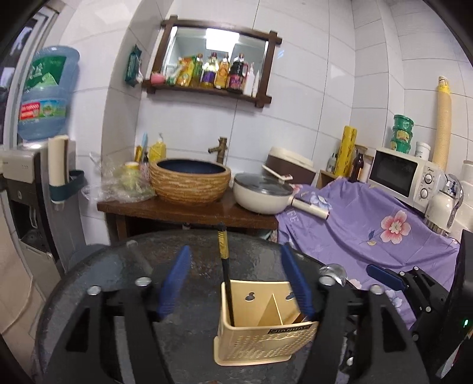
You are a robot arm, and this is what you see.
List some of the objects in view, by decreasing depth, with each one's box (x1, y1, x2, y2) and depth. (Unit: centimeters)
brass faucet: [208, 137, 228, 164], 98.5 cm
white frying pan: [233, 165, 329, 219], 73.3 cm
black chopstick: [217, 222, 234, 326], 18.2 cm
beige plastic utensil holder: [214, 280, 318, 366], 15.1 cm

